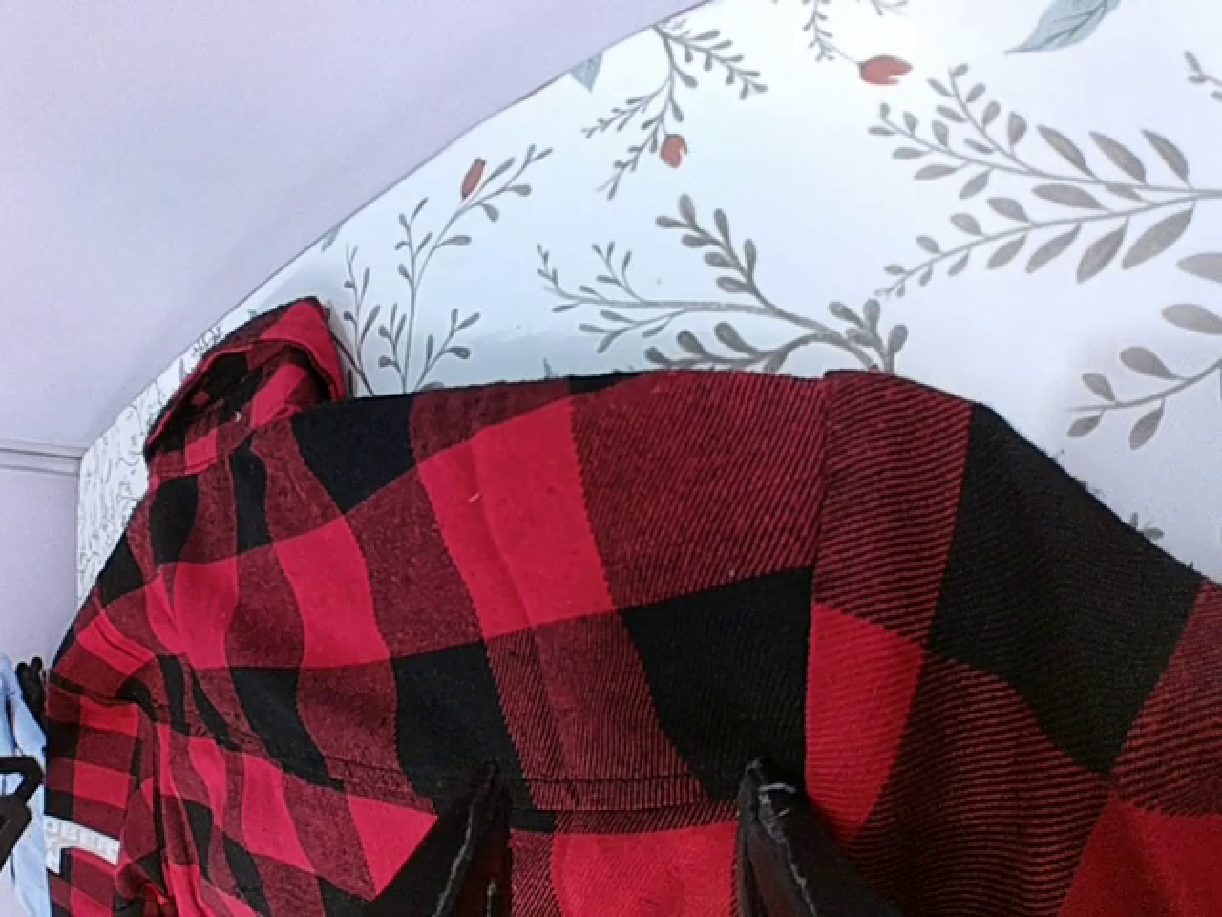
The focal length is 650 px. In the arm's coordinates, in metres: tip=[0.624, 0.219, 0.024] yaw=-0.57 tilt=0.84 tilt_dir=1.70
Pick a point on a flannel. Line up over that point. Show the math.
Flannel: at (617, 587)
Going straight down, the gripper lands at: (656, 772)
Gap right in the image ≈ -0.003 m
Gap up in the image ≈ 0.033 m
Image right, in the arm's axes = (cos(yaw), sin(yaw)) = (cos(-0.57), sin(-0.57)) = (0.842, -0.540)
Image up, in the arm's axes = (-sin(yaw), cos(yaw)) = (0.540, 0.842)
Move = gap right × image right + gap up × image up = -0.003 × (0.842, -0.540) + 0.033 × (0.540, 0.842) = (0.015, 0.029) m
Goal = tip + move = (0.624, 0.219) + (0.015, 0.029) = (0.639, 0.248) m
Length of the move = √(0.015² + 0.029²) = 0.033 m
Lined up before moving (within 0.02 m)? 0.033 ≥ 0.02, so no
